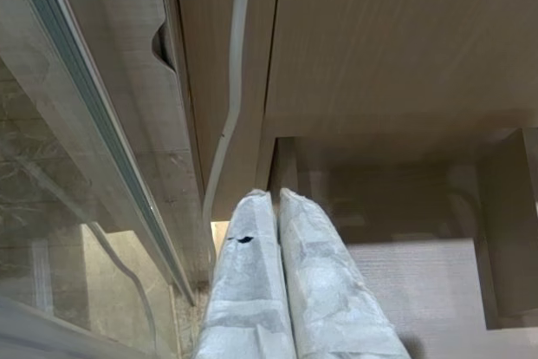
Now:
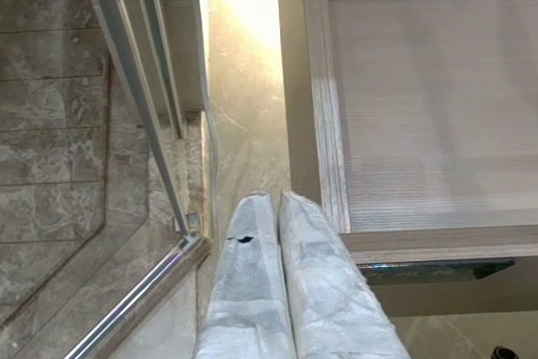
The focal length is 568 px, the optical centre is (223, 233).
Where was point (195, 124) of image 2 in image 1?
[208, 292]
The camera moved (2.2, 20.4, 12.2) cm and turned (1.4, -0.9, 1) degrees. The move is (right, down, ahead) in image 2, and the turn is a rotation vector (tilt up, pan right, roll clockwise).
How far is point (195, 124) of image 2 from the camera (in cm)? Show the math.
Same point in image 1: (208, 292)
Lens distortion: small
Corrected for the turn = (208, 292) rotated by (-1.4, 0.9, -1) degrees = (218, 306)
Shift in y = 306 - 124 = 182 px
Pixels from centre = 306 - 233 = 73 px
Depth = (focal length * move down - pixels from centre * move ahead) / shift = (568 * 20.4 - 73 * 12.2) / 182 = (11587.2 - 890.6) / 182 = 10696.6 / 182 = 58.8 cm
